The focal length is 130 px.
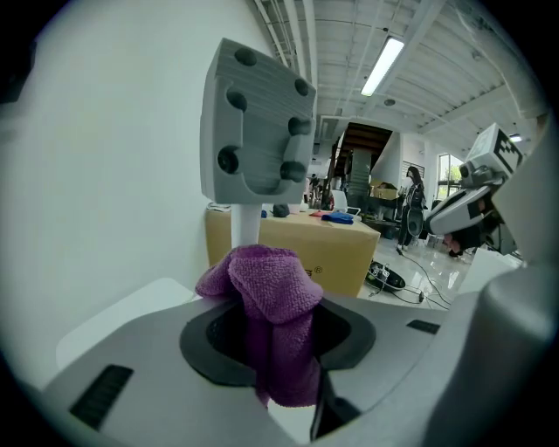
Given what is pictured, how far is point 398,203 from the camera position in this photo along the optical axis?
2.278m

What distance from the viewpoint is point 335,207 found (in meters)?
2.275

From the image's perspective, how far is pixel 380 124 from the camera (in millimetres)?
2189

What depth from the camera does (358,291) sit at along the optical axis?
0.524 metres

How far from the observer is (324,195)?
13.634 ft

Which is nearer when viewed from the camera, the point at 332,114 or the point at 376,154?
the point at 332,114

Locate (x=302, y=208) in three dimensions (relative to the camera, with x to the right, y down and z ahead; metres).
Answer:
(0.172, -0.116, 0.901)

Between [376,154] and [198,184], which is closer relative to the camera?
[198,184]

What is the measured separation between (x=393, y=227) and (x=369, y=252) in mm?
2976

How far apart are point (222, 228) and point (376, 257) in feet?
6.628

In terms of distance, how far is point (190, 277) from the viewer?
53.6cm

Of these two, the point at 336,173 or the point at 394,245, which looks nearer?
the point at 394,245

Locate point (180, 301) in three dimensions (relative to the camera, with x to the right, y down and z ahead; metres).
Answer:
(-0.240, 0.189, 0.253)

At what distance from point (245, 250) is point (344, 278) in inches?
22.22

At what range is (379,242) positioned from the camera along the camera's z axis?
2204mm

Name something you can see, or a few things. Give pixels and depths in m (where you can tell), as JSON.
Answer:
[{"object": "stem", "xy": [246, 230], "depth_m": 0.080}, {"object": "purple cloth", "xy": [272, 324]}, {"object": "block", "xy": [254, 132], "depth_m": 0.048}]

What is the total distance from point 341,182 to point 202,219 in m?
3.905

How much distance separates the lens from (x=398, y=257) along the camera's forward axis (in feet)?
5.074
